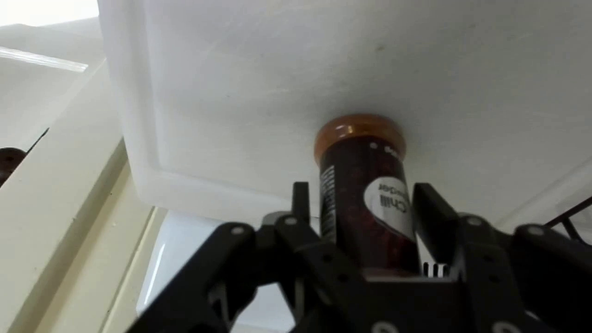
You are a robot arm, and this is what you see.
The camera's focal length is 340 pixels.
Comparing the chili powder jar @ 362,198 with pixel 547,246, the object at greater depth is the chili powder jar @ 362,198.
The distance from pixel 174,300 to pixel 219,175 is 15 centimeters.
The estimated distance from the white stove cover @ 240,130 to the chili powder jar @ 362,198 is 8 centimeters.
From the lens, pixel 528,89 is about 16 centimeters away.
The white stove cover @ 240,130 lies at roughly 20 centimeters from the camera.
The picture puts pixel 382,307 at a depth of 7 centimeters.
